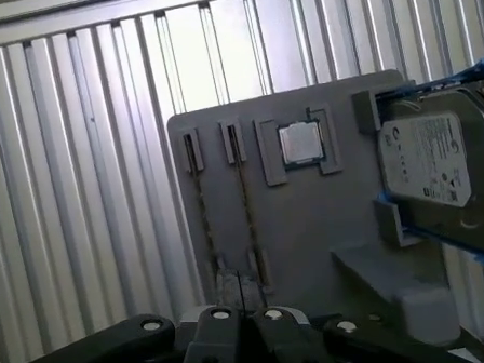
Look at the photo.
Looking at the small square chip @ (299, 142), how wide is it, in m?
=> 0.033 m
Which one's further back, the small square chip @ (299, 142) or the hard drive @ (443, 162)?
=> The small square chip
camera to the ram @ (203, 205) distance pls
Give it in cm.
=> 36.5 cm
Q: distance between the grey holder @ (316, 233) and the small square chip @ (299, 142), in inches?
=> 3.2 in
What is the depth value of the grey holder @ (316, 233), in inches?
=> 14.4 in
